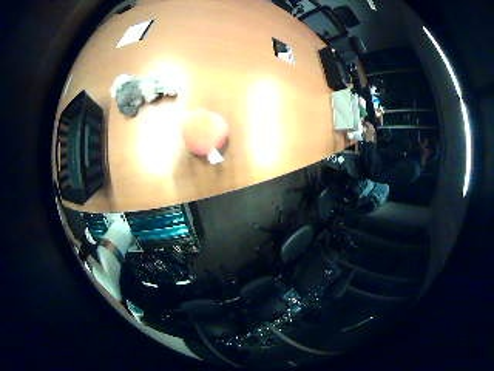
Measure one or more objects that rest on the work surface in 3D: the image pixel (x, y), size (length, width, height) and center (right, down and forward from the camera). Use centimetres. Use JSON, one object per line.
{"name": "pink round object", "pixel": [204, 132], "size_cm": [11.6, 11.3, 9.9], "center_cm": [-12.7, -14.2, 29.0]}

